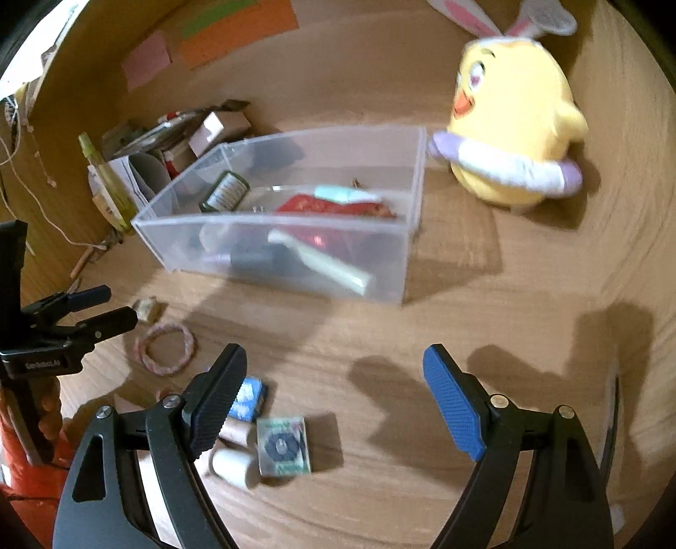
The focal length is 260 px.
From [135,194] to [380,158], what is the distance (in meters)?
0.364

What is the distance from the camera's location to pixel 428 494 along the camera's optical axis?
0.094 metres

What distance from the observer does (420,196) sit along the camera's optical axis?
5.19 inches

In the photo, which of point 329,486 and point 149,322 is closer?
point 329,486

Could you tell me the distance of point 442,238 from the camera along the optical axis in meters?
0.210

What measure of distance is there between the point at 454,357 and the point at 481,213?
0.157 m

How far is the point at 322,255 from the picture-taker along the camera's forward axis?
15.6 centimetres

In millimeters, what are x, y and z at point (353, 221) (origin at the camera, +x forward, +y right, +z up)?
(127, 10, 29)

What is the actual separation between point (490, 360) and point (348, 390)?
0.090m

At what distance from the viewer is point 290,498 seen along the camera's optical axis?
105 millimetres

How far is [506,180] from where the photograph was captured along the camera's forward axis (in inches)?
5.81

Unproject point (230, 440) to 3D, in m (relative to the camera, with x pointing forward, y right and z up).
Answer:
(0.125, -0.061, -0.095)

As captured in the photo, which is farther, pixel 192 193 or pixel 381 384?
pixel 192 193

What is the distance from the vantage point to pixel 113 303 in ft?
0.819

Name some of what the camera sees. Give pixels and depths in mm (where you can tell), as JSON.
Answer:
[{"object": "small beige block", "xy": [148, 308], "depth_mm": 211}, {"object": "green-printed box", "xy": [282, 448], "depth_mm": 115}, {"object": "blue packet", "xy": [248, 400], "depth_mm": 142}, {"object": "red pouch", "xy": [333, 206], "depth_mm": 243}, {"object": "clear plastic bin", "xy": [396, 252]}, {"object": "pink braided hair tie", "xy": [165, 349]}]

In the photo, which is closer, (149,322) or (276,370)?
(276,370)

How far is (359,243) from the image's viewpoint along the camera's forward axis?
138 millimetres

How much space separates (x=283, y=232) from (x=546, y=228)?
24.8cm
